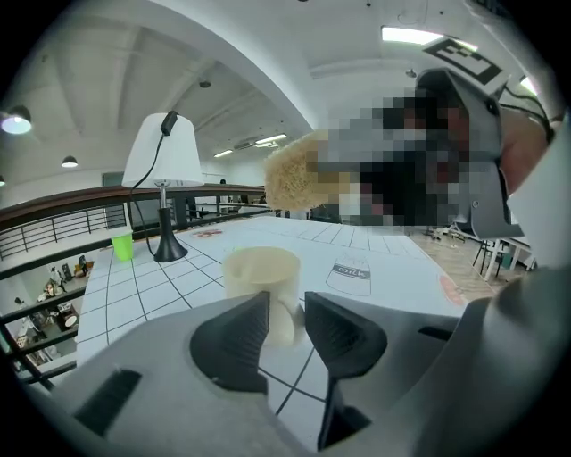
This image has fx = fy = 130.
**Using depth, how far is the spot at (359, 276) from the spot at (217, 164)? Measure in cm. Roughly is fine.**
644 cm

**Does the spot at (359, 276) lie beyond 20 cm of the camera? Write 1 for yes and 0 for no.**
1

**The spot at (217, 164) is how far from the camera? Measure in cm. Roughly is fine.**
517 cm

